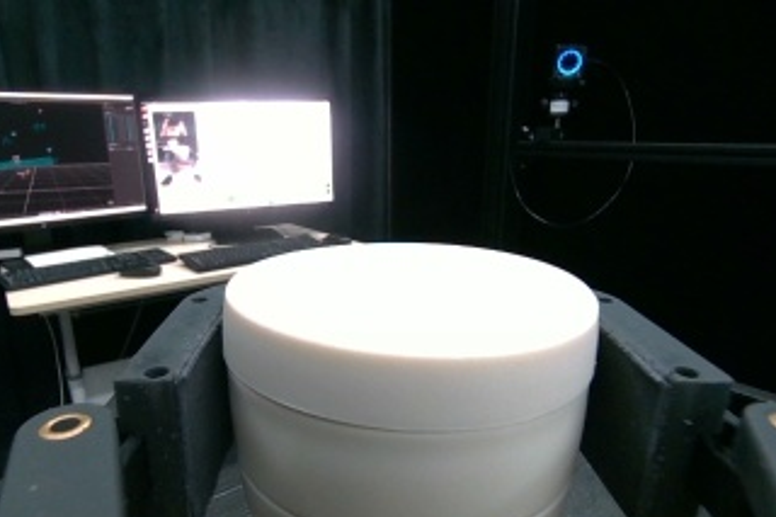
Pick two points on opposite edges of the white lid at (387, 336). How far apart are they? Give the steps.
Physical size ≈ 5.0 cm
Opposite edges: (224, 336), (595, 336)
Size in the image = 595 - 224 = 371 px
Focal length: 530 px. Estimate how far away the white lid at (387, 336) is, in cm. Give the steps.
Distance from the camera = focal length * physical size / size in the image = 530 * 5.0 / 371 = 7.1 cm
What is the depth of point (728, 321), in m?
1.011
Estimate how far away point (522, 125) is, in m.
1.271
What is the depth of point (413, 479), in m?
0.063
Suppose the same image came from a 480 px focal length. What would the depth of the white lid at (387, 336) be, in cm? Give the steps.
Distance from the camera = focal length * physical size / size in the image = 480 * 5.0 / 371 = 6.5 cm
